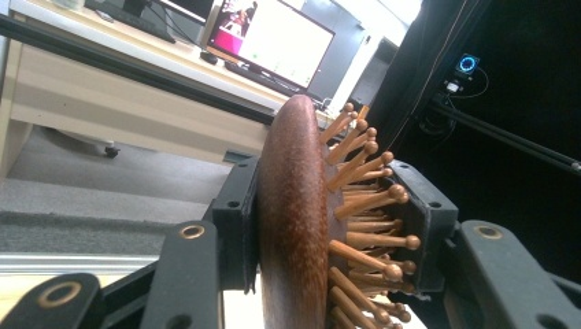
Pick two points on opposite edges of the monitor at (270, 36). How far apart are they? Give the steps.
Physical size ≈ 60.0 cm
Opposite edges: (218, 16), (322, 56)
Size in the image = √((322 - 218)² + (56 - 16)²) = 111 px
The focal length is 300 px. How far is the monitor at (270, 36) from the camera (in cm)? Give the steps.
Depth = focal length · physical size / size in the image = 300 · 60.0 / 111 = 162.2 cm
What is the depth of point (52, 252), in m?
1.007
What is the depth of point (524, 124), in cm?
109.7
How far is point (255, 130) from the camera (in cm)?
143.8
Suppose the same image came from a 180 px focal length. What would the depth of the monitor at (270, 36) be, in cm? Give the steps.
Depth = focal length · physical size / size in the image = 180 · 60.0 / 111 = 97.3 cm
